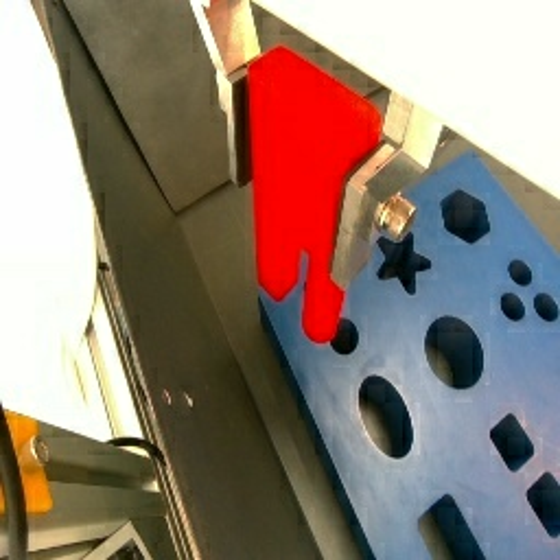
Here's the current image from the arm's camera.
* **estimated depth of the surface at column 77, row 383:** 31 centimetres
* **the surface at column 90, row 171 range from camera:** 20 centimetres
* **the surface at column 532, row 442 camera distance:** 23 centimetres
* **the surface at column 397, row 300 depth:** 27 centimetres
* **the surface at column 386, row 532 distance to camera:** 21 centimetres
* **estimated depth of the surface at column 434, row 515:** 25 centimetres
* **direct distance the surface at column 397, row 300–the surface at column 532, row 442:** 11 centimetres
